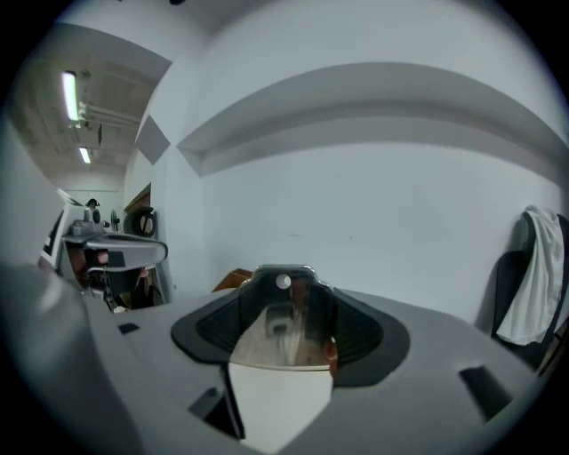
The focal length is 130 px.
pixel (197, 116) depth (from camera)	42.9 centimeters.
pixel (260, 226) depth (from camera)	51.5 centimeters.
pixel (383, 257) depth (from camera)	33.8 centimeters.
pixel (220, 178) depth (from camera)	60.2 centimeters.
